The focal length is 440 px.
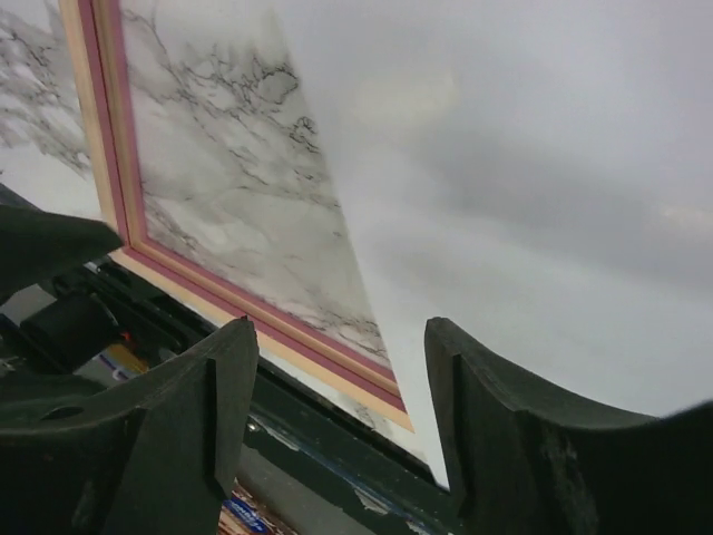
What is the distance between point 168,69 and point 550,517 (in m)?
0.27

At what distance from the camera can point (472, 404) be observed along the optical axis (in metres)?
0.10

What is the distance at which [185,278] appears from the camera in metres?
0.33

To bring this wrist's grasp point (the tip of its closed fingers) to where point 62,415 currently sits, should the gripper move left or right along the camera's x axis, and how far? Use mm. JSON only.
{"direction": "left", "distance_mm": 43}

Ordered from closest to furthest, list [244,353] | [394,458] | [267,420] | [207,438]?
[207,438] → [244,353] → [394,458] → [267,420]

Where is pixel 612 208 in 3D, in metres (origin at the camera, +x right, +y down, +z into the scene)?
(0.103, -0.025, 0.176)

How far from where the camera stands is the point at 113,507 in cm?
6.5

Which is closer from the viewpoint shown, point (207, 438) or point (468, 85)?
point (207, 438)

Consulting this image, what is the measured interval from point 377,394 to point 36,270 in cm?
19.5

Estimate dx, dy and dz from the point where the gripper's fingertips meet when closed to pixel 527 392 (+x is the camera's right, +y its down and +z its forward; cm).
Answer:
(3.8, 0.3, -6.8)

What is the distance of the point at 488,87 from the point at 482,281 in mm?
93

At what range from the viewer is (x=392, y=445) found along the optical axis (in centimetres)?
34.0

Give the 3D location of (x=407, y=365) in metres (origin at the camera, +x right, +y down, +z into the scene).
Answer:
(0.030, 0.061, 0.279)

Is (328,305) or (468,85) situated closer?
(468,85)

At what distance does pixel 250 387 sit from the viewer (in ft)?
0.46

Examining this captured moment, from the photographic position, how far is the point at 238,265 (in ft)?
1.00

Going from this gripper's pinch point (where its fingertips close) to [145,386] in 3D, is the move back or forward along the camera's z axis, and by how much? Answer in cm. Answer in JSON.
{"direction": "back", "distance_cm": 6.2}

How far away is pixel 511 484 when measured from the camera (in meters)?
0.07

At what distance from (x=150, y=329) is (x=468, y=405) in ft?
1.25

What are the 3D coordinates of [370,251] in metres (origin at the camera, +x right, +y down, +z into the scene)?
(0.006, -0.010, 0.245)

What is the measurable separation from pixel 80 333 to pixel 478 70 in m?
0.40

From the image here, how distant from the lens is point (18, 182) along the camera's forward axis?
386mm

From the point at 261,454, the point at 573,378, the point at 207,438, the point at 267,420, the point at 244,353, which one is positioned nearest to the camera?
the point at 207,438

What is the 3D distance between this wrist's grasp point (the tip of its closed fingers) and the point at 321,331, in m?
0.16

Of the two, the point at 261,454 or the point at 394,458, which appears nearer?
the point at 394,458

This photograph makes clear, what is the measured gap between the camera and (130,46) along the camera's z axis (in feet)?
0.81

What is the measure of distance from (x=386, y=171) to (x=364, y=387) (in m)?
0.14
